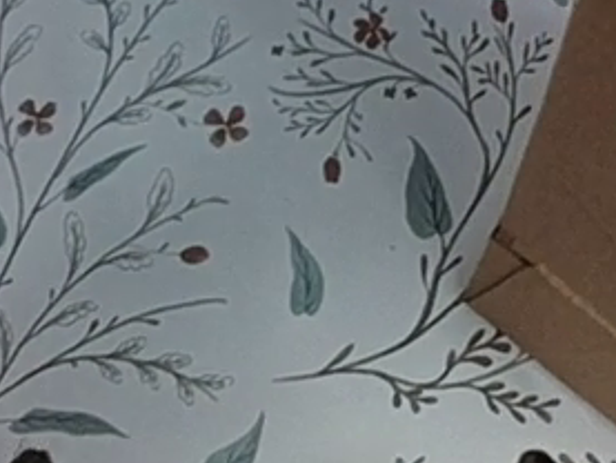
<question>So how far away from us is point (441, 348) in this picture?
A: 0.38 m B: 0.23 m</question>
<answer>B</answer>
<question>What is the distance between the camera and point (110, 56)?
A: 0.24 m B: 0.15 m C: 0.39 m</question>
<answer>A</answer>
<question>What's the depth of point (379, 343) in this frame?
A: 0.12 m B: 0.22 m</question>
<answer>B</answer>
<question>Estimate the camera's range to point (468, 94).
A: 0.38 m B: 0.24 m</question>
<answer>B</answer>
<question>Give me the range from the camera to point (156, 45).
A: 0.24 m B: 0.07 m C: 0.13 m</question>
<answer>A</answer>
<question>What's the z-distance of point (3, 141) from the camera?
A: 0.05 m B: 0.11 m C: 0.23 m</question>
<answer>C</answer>
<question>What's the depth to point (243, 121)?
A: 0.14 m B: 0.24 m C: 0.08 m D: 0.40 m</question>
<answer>B</answer>
